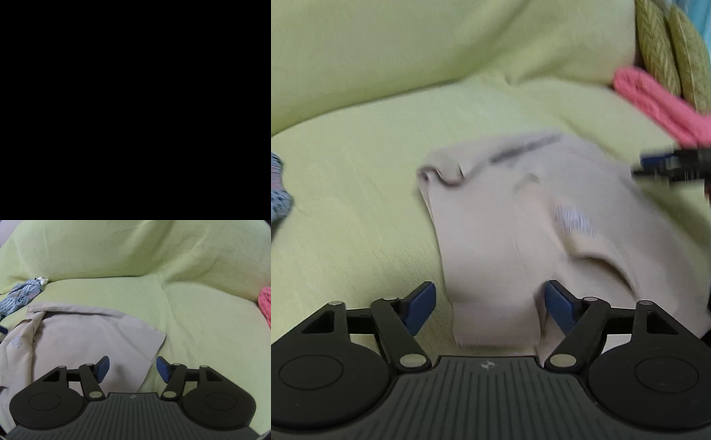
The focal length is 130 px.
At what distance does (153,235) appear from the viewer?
322 mm

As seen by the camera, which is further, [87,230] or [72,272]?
[72,272]

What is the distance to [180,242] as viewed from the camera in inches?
12.10

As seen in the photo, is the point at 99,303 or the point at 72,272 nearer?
the point at 99,303

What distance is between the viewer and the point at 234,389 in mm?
51

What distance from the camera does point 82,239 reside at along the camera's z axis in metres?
0.34

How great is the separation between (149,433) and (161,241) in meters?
0.46

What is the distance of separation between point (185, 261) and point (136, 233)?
0.19 m

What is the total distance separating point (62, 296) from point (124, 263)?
0.24 meters

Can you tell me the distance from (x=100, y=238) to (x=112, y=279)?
6.44 inches

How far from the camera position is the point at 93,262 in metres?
0.41

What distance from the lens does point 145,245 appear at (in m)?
0.35

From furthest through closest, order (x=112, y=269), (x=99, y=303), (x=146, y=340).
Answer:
(x=112, y=269)
(x=99, y=303)
(x=146, y=340)

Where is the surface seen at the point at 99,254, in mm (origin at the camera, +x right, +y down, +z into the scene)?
(-130, -285, 384)

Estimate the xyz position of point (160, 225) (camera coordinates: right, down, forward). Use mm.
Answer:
(81, -339, 286)

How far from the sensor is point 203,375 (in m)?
0.07

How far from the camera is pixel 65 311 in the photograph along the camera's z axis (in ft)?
0.86

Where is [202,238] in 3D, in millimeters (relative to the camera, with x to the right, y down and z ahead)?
(203, -285, 263)

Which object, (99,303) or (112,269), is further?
(112,269)

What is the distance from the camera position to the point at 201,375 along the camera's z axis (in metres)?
0.07

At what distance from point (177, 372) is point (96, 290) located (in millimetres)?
346

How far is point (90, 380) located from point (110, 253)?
44.2 centimetres

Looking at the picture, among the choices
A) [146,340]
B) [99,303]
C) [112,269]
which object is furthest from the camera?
[112,269]
